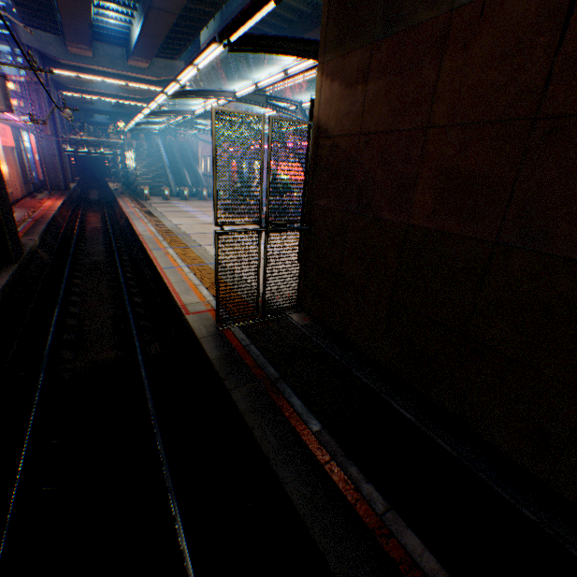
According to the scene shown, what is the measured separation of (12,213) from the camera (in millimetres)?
11280

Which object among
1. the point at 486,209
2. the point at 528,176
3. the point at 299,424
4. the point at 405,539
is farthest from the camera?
the point at 299,424

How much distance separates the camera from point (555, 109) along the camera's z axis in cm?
349

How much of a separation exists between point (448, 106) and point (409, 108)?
2.35 ft

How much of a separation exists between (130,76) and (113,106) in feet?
107

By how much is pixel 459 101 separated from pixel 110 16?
35022mm

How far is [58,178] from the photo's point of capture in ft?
113

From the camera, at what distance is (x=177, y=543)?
13.4ft

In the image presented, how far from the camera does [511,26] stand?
3.74m

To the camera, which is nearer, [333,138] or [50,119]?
[333,138]

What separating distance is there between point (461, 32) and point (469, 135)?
4.60 feet

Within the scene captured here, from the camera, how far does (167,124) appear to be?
82.1 ft

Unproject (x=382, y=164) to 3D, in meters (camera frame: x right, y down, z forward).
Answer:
(1.77, -2.33, 5.65)

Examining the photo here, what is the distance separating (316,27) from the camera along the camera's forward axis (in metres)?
22.8

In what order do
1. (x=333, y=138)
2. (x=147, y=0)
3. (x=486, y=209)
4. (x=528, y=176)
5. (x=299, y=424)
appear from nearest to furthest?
(x=528, y=176) < (x=486, y=209) < (x=299, y=424) < (x=333, y=138) < (x=147, y=0)

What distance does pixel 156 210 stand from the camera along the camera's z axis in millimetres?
25134

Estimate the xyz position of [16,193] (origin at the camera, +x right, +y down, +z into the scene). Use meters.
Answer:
(-21.53, -7.51, 23.36)

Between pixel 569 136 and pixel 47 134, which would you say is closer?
pixel 569 136

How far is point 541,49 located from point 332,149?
380cm

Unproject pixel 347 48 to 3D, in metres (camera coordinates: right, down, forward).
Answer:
(1.17, -4.79, 6.00)

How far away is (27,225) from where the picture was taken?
16882 mm

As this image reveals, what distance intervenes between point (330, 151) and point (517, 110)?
12.1ft
